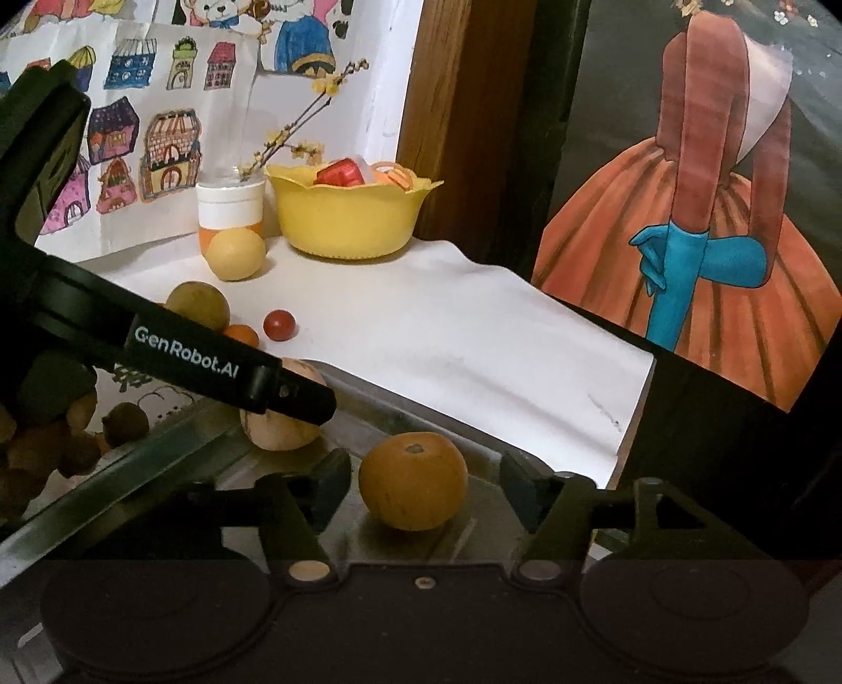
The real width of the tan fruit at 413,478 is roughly 4.6 centimetres.
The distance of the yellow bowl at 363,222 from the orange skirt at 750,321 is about 63.9 centimetres.
